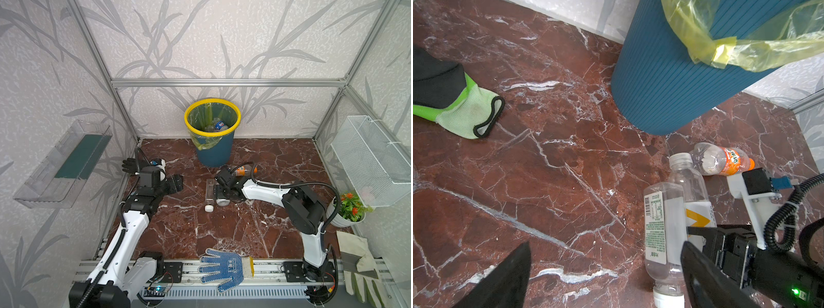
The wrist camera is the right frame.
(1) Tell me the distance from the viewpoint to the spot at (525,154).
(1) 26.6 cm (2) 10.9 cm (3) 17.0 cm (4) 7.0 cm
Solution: (1)
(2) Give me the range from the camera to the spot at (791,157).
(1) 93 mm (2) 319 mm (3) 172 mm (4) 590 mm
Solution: (4)
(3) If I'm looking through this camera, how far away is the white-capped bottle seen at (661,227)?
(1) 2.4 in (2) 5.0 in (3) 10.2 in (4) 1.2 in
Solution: (3)
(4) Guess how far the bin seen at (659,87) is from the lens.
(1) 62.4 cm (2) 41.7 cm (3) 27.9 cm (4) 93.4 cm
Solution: (3)
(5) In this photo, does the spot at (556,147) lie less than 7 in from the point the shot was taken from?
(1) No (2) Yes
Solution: (1)
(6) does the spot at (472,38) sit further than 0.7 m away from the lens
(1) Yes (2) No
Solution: (2)
